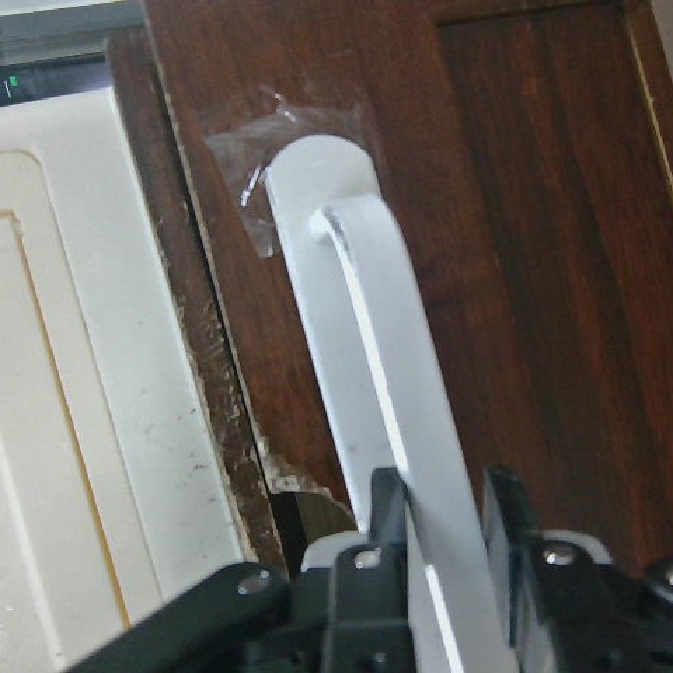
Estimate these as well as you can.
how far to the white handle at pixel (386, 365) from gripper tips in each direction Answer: I can touch the white handle at pixel (386, 365) with my fingertips by moving 14 mm to the left, 33 mm up and 5 mm back.
